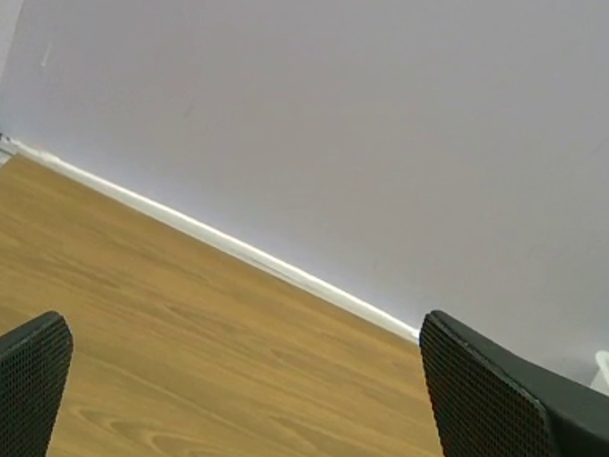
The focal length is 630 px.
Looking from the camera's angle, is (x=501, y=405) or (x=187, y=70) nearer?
(x=501, y=405)

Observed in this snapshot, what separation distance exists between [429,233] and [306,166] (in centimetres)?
17.9

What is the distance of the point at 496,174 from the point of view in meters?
0.755

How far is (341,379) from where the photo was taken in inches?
27.03

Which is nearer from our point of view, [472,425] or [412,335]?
[472,425]

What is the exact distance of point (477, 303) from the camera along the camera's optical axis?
84.6 centimetres

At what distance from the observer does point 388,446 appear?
63.8 cm

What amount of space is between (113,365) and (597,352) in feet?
2.197

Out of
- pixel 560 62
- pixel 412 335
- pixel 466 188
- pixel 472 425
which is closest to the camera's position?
pixel 472 425

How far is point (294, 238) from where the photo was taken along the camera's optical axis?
80.5cm

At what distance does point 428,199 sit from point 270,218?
196 mm

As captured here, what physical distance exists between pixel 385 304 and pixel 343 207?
0.158 metres

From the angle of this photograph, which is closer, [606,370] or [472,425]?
[472,425]

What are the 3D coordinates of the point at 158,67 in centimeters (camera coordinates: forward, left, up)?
(70.4, 16.6, 18.2)

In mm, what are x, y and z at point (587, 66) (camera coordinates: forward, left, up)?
(692, -303, 174)

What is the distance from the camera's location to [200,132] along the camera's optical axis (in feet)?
2.432

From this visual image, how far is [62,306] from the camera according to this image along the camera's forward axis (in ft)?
1.836

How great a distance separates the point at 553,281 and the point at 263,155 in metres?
0.410

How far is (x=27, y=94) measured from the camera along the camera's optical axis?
723 mm

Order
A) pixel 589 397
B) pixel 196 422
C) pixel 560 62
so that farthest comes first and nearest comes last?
1. pixel 560 62
2. pixel 196 422
3. pixel 589 397

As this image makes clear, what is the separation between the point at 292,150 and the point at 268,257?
147 millimetres

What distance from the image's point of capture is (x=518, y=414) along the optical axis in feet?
0.310

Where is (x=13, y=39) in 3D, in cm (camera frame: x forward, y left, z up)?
(69.2, 33.0, 21.5)
